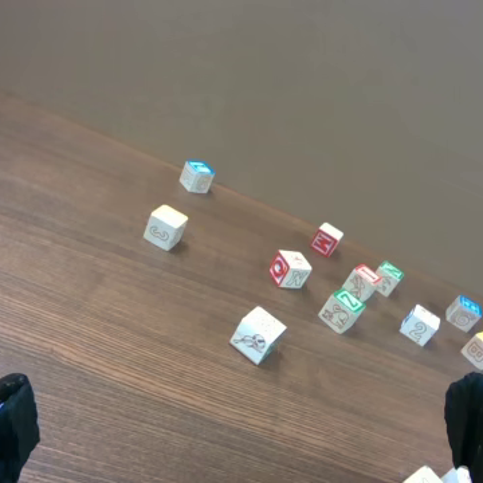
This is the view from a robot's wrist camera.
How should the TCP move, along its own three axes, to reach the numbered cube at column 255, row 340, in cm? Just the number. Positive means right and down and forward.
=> [+0.5, +15.0, +20.6]
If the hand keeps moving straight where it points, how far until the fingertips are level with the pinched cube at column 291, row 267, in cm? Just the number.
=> 32.3
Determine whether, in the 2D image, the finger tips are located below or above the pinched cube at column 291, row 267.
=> Below
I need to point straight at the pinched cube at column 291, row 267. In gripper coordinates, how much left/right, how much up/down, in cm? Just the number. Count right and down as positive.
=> [+4.3, +14.9]
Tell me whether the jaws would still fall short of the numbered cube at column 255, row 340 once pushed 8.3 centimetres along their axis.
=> Yes
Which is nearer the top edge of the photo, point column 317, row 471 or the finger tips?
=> The finger tips
